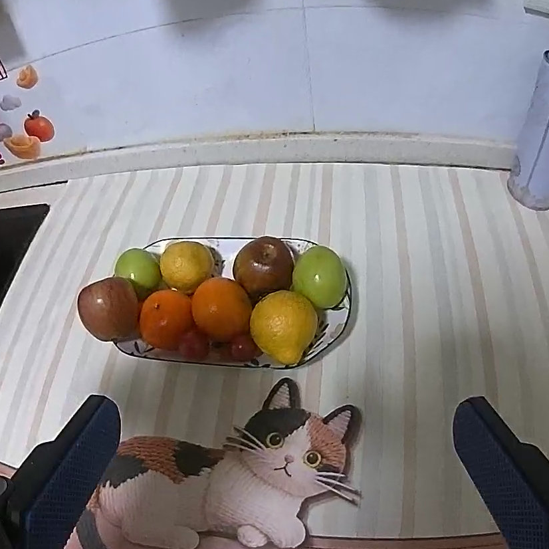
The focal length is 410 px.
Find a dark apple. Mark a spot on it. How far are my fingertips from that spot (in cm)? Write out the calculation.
Where the fingertips would meet: pixel (288, 395), depth ≈ 12.9 cm
Dark apple: pixel (263, 264), depth ≈ 40.5 cm
Ahead = object depth − fingertip depth = 40.5 − 12.9 = 27.6 cm
Right of the fingertips ≈ -2.2 cm
Down from the fingertips ≈ -5.4 cm
Distance = √(ahead² + right² + down²) = √(27.6² + (-2.2)² + (-5.4)²) = 28.2 cm
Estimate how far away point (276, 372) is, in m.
0.404
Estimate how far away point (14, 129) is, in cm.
55.7
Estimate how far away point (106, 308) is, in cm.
36.9
